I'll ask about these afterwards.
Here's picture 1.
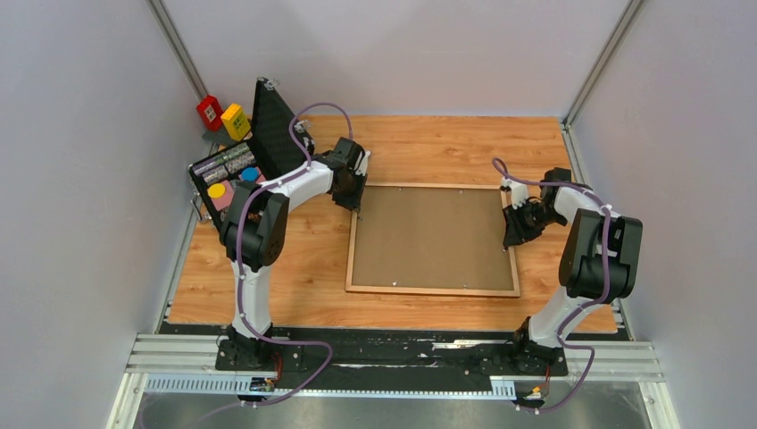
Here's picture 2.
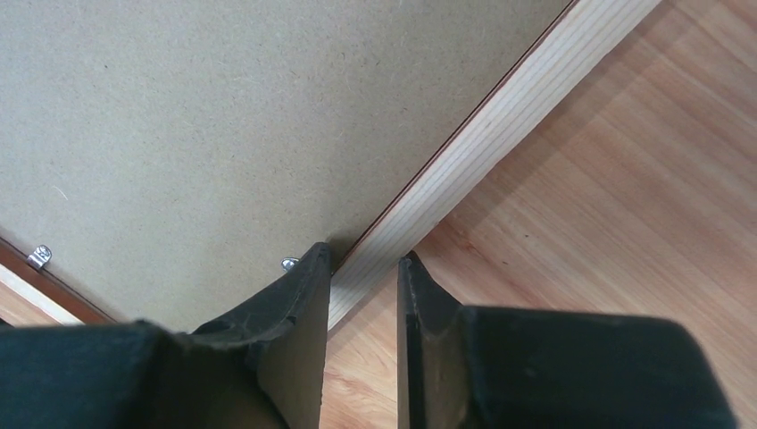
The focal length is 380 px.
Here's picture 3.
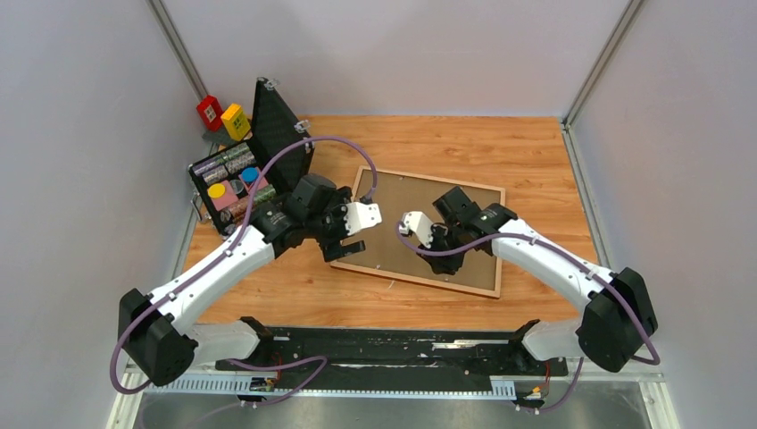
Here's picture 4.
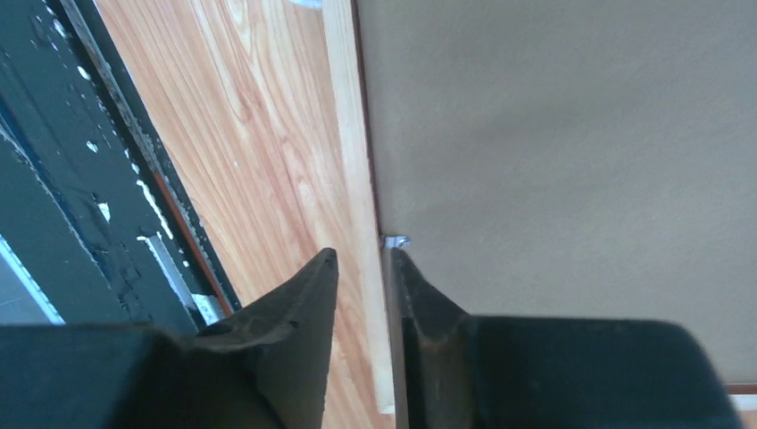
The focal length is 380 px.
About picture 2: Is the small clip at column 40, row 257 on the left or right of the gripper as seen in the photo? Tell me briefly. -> Hmm, left.
